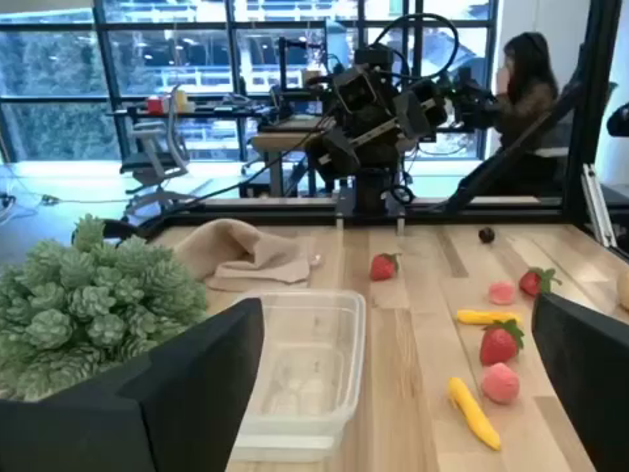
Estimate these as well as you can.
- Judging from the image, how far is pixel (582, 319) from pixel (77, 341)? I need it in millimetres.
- 289mm
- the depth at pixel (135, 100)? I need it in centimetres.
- 448cm
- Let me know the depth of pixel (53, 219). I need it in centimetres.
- 387cm
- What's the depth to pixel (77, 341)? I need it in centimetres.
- 28cm
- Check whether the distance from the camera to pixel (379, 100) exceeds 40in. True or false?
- false
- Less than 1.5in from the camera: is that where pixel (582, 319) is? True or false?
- false
